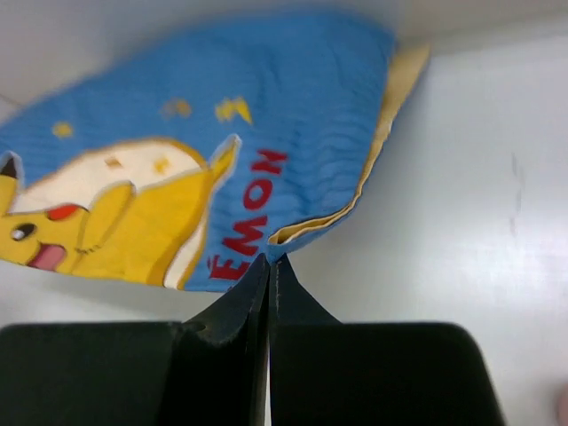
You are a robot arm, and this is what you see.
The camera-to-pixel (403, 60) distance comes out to 13 inches.
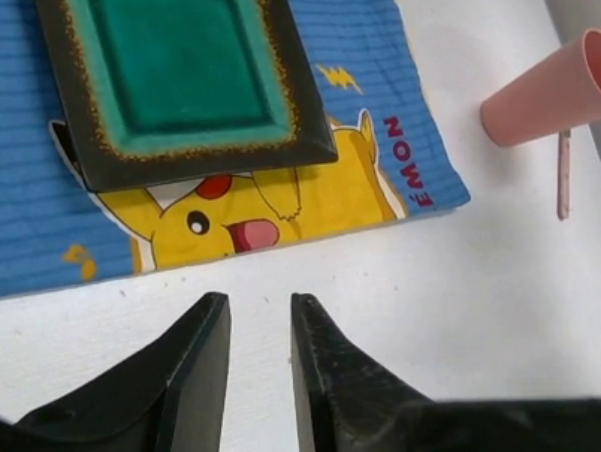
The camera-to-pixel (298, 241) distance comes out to 18 inches.
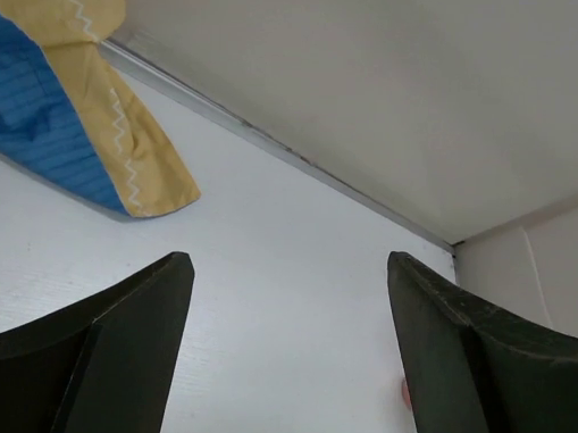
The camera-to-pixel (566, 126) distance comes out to 26 inches.
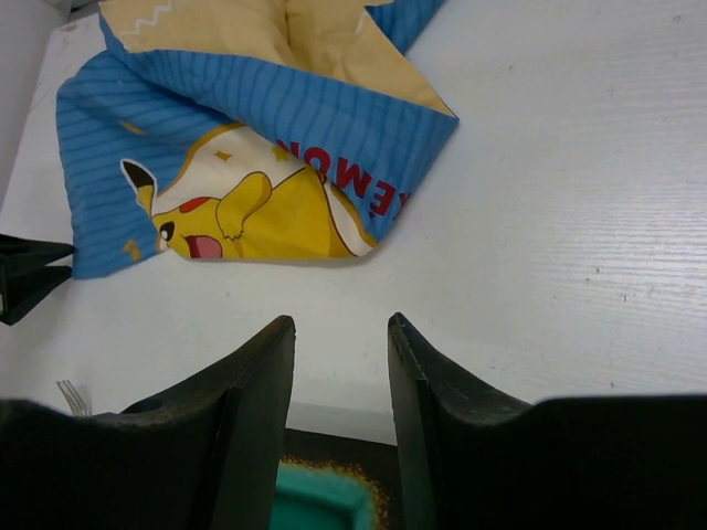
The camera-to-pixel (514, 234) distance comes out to 10 inches.
